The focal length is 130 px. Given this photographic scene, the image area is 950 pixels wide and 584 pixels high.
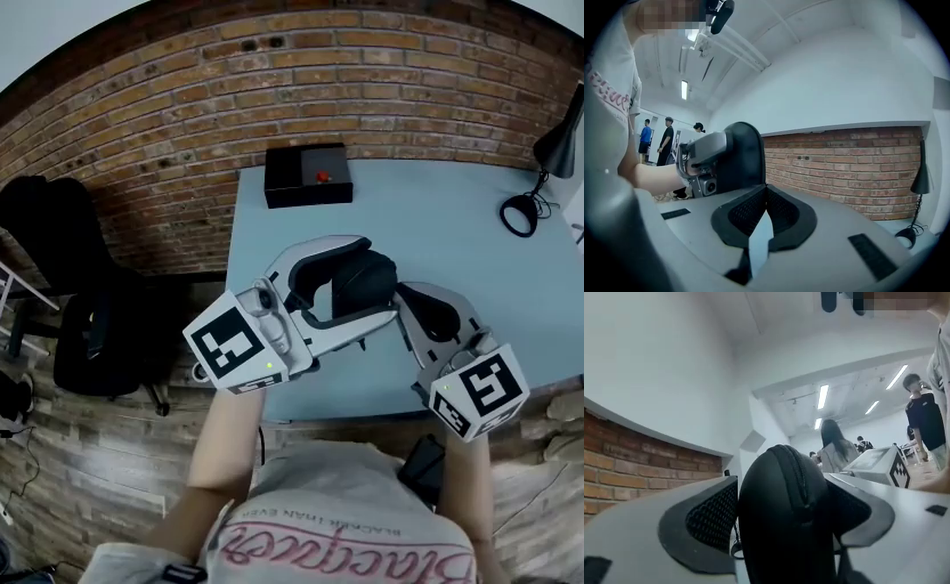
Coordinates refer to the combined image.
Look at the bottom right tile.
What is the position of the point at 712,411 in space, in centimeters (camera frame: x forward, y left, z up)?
(106.7, 45.9, 21.6)

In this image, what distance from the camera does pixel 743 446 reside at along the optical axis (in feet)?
4.25

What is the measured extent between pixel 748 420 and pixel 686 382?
0.65 metres

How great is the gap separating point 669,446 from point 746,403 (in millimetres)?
835

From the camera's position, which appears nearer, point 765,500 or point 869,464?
point 765,500

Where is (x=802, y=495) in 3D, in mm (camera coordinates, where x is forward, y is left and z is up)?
(87, -23, -40)

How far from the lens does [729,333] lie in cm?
170.0

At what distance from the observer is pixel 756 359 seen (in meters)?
1.63

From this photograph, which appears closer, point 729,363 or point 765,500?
point 765,500

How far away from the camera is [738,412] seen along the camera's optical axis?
4.366ft

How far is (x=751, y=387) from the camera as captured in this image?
1.55m

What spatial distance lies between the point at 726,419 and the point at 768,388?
2.082 feet

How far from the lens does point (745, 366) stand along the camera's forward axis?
1.67m

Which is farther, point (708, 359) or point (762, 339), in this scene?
point (762, 339)

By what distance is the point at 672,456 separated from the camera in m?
0.74

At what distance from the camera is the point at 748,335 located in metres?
1.80

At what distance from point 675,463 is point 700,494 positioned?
85.2 cm
